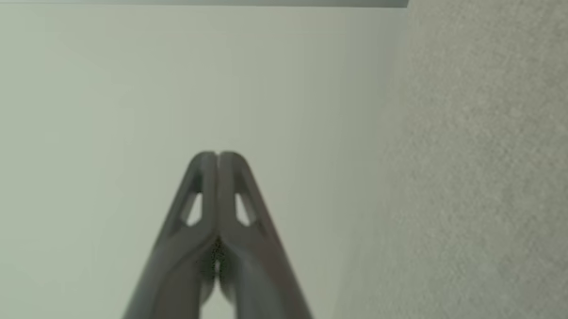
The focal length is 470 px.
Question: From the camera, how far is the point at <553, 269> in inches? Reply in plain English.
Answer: Roughly 8.1 inches from the viewpoint.

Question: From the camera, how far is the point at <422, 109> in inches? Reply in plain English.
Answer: Roughly 13.3 inches from the viewpoint.

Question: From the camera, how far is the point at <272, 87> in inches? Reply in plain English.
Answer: Roughly 29.7 inches from the viewpoint.

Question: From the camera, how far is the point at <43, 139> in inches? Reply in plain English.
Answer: Roughly 30.5 inches from the viewpoint.

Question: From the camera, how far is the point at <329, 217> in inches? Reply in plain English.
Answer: Roughly 37.5 inches from the viewpoint.

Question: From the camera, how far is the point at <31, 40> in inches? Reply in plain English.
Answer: Roughly 26.1 inches from the viewpoint.

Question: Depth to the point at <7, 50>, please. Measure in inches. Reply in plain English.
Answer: Maybe 26.3 inches.

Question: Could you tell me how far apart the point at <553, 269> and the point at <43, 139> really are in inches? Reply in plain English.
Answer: Straight line: 31.0 inches.

